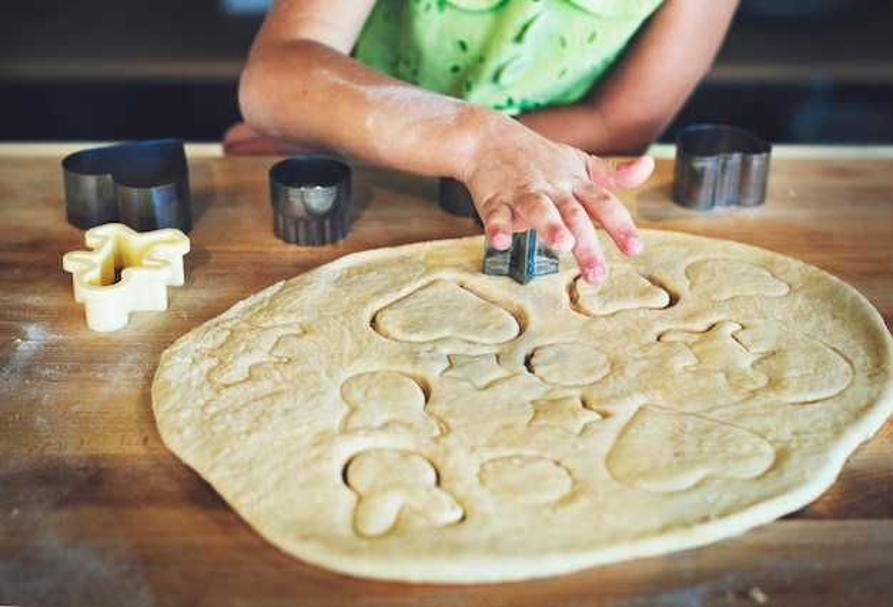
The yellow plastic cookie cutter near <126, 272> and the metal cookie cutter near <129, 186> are 11.2 centimeters apart.
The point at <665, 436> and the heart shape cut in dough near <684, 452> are 1.5 centimeters apart.
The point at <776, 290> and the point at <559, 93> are 27.6 centimeters apart.
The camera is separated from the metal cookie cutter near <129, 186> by 100.7 centimeters.
